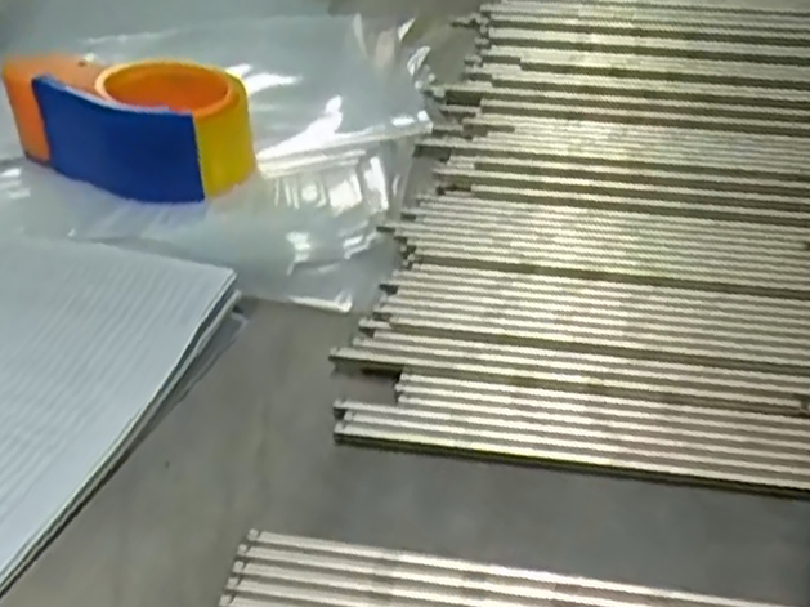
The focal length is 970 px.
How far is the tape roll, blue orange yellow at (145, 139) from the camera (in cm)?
59.4
